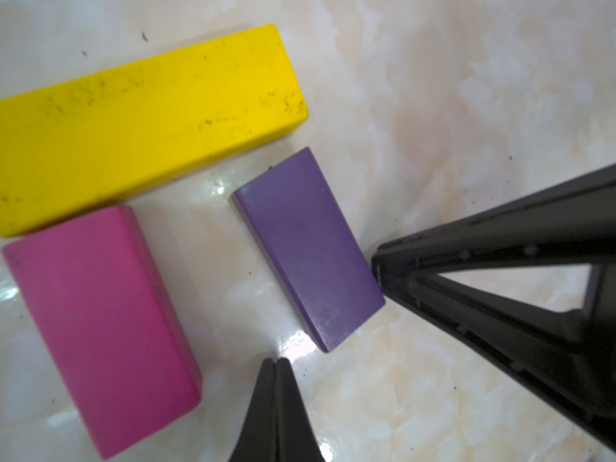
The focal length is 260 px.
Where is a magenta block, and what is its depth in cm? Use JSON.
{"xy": [83, 267], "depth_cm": 6.8}
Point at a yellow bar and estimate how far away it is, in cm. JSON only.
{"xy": [59, 149], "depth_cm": 6.5}
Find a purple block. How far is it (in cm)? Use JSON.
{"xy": [299, 233], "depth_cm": 8.0}
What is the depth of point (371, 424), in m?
0.110
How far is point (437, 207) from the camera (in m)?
0.118
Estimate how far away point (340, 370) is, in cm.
10.6
